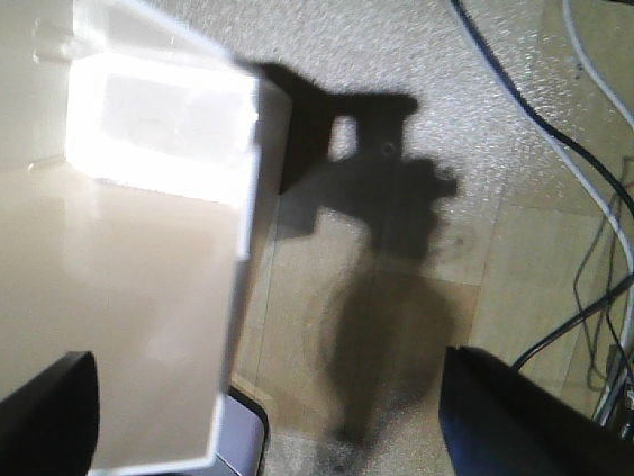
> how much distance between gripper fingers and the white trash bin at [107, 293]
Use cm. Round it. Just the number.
28
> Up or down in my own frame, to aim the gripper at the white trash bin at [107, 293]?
down
